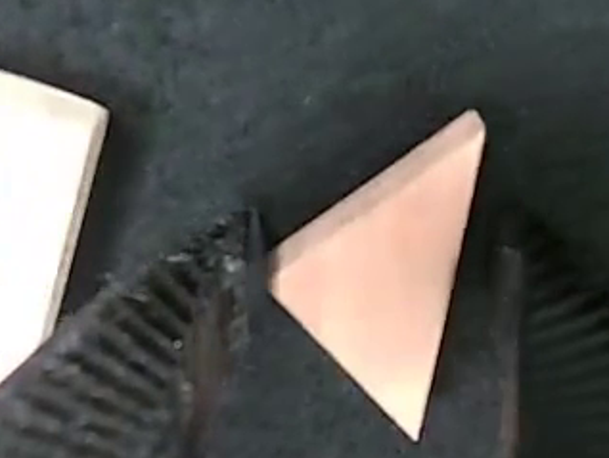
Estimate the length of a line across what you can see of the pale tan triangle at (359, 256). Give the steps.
True span ≈ 2.4 cm
Endpoints: (284, 240), (454, 278)
Apparent span = √((454 − 284)² + (278 − 240)²) = 174 px
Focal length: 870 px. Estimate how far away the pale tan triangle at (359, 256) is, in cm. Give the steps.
Distance from the camera = focal length × true span / apparent span = 870 × 2.4 / 174 = 12.0 cm
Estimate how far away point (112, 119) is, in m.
0.114
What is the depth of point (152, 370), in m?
0.097
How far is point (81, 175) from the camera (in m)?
0.112
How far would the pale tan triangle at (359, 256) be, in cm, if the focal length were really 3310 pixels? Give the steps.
Distance from the camera = focal length × true span / apparent span = 3310 × 2.4 / 174 = 45.7 cm
